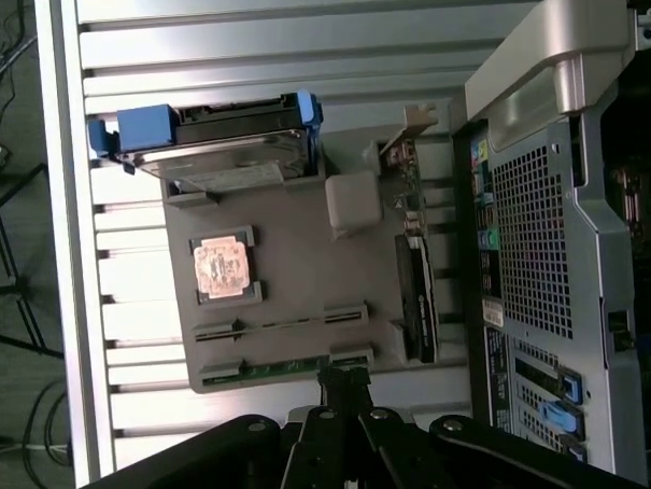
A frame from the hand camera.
What's the additional depth of the point at column 228, row 9 compared with the upright card located at column 415, row 302, in metres?
=> Just about 0.080 m.
What's the additional depth of the point at column 66, row 413 compared with the point at column 269, row 322, in metres?
=> Just about 0.843 m.
What's the additional depth of the point at column 223, row 340 compared with the point at column 262, row 459, in metres?
=> Just about 0.247 m.
What's the depth of the point at column 60, row 223 in this frame, in metres?
=> Close to 0.368 m.
